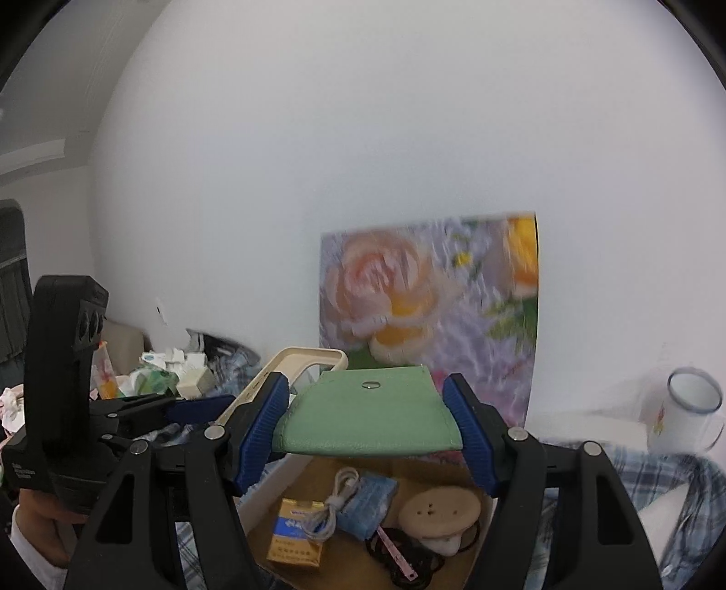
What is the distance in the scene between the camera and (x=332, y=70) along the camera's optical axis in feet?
1.157

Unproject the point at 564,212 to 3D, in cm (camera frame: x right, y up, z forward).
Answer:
(25.1, 10.5, 27.4)

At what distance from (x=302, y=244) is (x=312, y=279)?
62mm

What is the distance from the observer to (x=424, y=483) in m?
0.266

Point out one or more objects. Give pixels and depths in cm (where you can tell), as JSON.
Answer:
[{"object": "mug", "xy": [684, 410]}, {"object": "coiled white cable", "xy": [337, 501]}, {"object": "phone case", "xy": [291, 369], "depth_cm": 22.8}, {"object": "yellow-blue packet", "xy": [296, 538], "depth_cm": 19.7}, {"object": "flat green pouch", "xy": [369, 421], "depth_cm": 10.1}]

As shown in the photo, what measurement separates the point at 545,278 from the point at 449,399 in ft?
0.961

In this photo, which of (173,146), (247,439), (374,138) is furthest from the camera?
(173,146)

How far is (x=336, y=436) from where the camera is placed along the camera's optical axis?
9.4 cm

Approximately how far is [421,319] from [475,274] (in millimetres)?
83

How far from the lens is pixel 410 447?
0.087m

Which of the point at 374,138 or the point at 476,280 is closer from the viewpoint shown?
the point at 476,280

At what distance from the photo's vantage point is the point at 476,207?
0.328 m

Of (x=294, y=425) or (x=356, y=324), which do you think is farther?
(x=356, y=324)

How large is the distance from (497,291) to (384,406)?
0.223 meters

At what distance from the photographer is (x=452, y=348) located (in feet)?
1.010

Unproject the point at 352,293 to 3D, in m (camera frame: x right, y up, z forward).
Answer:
(-0.015, 0.002, 0.382)

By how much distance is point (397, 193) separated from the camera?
37.0 centimetres

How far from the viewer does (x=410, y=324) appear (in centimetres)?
33.6
